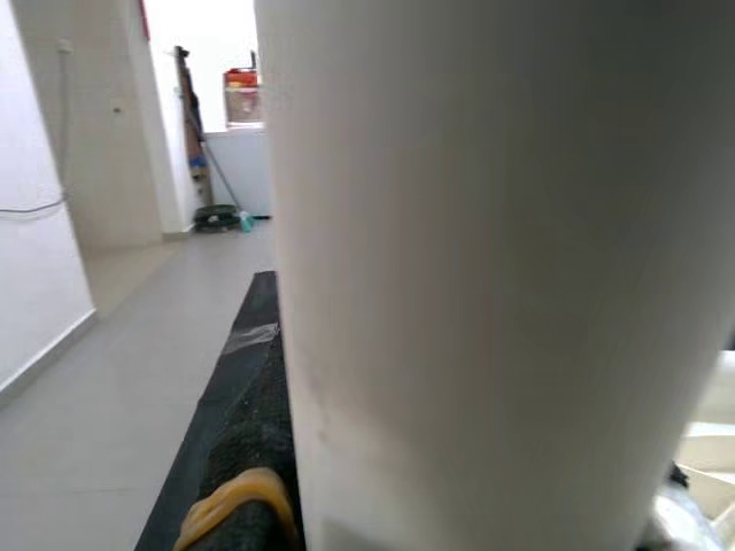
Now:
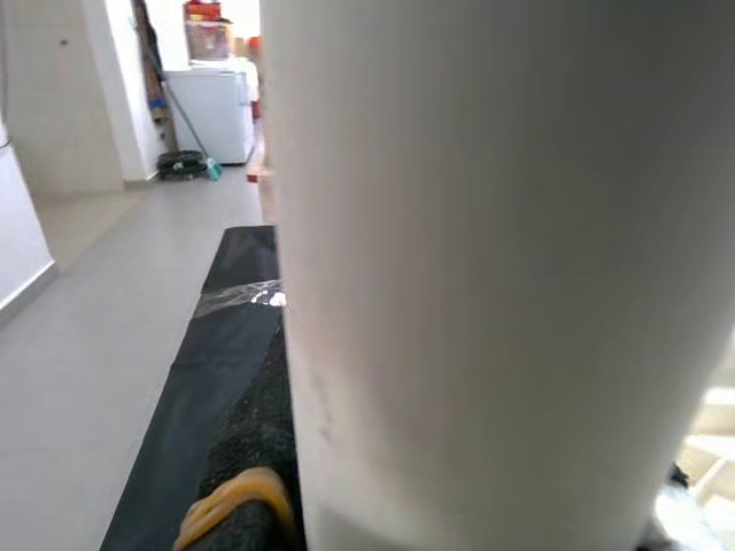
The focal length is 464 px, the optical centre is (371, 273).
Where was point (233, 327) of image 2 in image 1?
[259, 363]
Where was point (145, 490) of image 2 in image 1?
[170, 513]
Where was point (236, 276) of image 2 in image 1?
[263, 315]
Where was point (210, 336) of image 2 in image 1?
[237, 372]
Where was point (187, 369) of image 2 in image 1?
[214, 401]
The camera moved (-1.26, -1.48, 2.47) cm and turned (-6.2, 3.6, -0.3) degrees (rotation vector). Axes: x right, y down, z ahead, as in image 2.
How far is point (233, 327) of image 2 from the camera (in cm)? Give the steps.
Match in image 1: (259, 363)
Lens distortion: small
Corrected for the turn = (259, 363) rotated by (6.2, -3.6, 0.3) degrees = (229, 312)
Shift in y = 312 − 327 = -15 px
Pixels from centre = 312 − 273 = 39 px
Depth = (focal length × move down − pixels from centre × move ahead) ÷ shift = (464 × (-1.48) − 39 × 2.47) ÷ (-15) = (-686.72 − 96.33) ÷ (-15) = -783.05 ÷ (-15) = 52.2 cm
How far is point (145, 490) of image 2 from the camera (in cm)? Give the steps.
Match in image 1: (170, 513)
Lens distortion: small
Corrected for the turn = (170, 513) rotated by (6.2, -3.6, 0.3) degrees = (144, 457)
Shift in y = 457 − 490 = -33 px
Pixels from centre = 457 − 273 = 184 px
Depth = (focal length × move down − pixels from centre × move ahead) ÷ shift = (464 × (-1.48) − 184 × 2.47) ÷ (-33) = (-686.72 − 454.48) ÷ (-33) = -1141.2 ÷ (-33) = 34.6 cm
